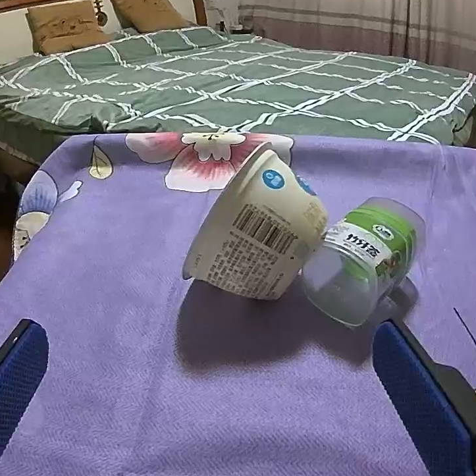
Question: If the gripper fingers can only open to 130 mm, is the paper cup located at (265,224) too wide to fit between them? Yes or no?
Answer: No

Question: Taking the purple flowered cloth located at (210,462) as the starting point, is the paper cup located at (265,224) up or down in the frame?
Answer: Up

